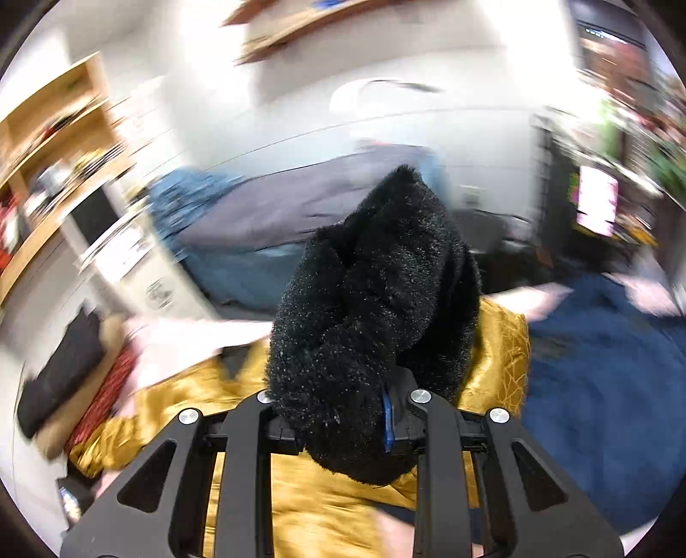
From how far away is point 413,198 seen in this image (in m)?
0.102

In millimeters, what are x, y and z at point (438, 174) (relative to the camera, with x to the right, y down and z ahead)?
(502, -535, 1223)

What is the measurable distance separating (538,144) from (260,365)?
156.9cm

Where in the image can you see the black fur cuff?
(377,318)

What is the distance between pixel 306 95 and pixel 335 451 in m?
1.837

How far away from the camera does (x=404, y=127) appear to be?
1.275 metres

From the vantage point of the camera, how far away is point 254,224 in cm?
115.7

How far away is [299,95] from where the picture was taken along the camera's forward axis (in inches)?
55.91

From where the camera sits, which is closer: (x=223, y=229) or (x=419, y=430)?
(x=419, y=430)

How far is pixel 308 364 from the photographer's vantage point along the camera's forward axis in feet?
0.251

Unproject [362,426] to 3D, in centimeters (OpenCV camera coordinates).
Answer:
(0.7, 4.5, 7.1)

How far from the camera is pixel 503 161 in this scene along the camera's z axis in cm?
112.5

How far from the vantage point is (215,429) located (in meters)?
0.067

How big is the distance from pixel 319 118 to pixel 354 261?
1.729m

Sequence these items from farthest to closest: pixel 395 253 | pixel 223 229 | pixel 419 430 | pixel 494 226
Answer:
1. pixel 223 229
2. pixel 494 226
3. pixel 395 253
4. pixel 419 430

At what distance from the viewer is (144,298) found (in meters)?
1.062

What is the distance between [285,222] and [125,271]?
2.840 ft

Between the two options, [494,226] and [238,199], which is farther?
[238,199]
